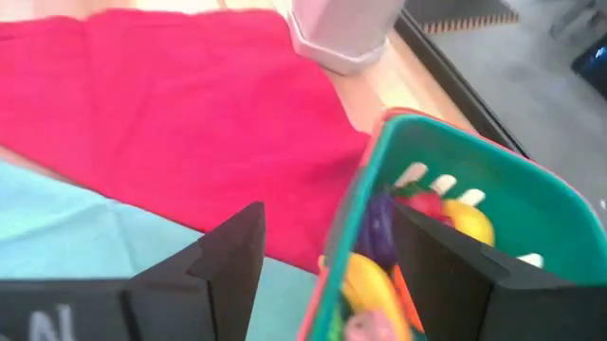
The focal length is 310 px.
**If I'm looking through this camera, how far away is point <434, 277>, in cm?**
8.0 cm

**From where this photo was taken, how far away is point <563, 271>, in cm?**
20.1 cm

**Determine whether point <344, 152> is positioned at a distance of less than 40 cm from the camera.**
Yep

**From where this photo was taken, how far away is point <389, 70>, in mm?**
399 mm

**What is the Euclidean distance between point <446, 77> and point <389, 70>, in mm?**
74 mm

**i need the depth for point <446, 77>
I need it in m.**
0.396 m

